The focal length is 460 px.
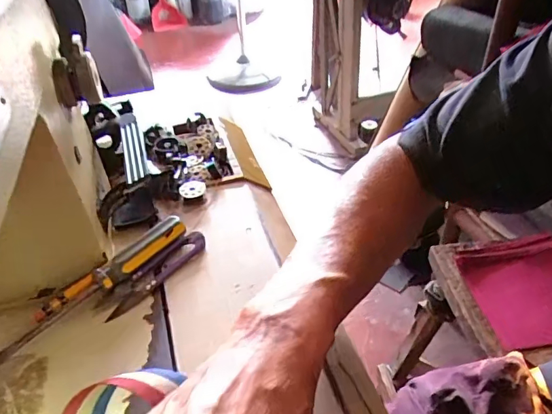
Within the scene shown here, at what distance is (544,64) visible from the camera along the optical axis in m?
0.291

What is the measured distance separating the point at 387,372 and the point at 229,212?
71.3 cm

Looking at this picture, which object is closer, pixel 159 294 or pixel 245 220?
pixel 159 294

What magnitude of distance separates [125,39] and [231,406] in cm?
139.4

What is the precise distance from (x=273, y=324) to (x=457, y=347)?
1036 millimetres

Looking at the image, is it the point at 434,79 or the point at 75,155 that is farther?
the point at 434,79

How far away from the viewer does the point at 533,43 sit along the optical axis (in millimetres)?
306

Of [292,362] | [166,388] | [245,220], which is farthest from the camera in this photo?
[245,220]

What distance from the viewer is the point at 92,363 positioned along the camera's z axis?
317mm

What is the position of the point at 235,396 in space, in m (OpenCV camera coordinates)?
(-0.018, 0.085, 0.208)

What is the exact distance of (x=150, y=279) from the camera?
1.217 feet

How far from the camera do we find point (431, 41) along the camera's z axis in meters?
1.183

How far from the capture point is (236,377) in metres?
0.217

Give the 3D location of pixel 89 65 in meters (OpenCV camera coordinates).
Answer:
(-0.151, -0.115, 0.377)

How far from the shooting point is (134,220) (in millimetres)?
429

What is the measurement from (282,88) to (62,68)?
2516mm

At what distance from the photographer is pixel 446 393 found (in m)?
0.438

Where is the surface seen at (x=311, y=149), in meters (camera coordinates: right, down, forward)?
(0.162, -0.259, 2.100)

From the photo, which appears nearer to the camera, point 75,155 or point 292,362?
point 292,362

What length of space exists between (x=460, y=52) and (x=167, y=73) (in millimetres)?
1597

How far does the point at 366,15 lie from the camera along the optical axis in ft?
6.050

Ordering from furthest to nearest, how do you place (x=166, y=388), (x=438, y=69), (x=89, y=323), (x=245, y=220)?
(x=438, y=69)
(x=245, y=220)
(x=89, y=323)
(x=166, y=388)

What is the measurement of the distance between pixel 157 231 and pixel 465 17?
1.103 m
